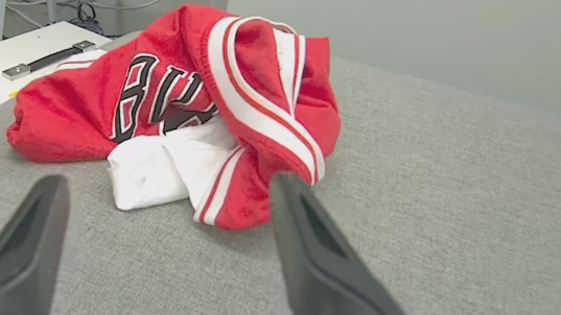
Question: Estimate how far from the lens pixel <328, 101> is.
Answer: 341 millimetres from the camera.

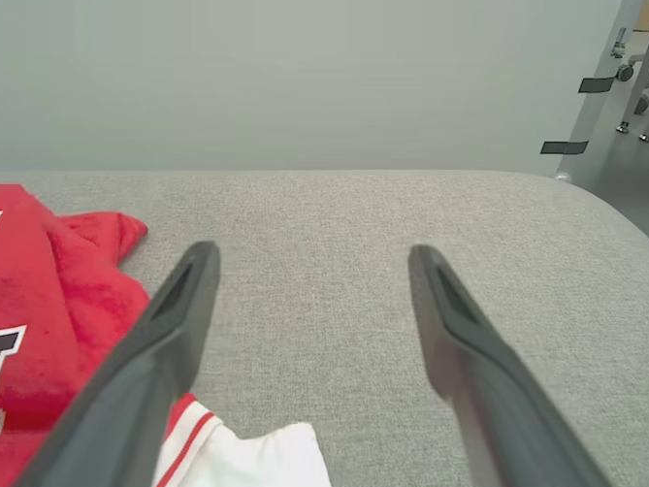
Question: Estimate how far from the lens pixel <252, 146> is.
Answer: 650 millimetres from the camera.

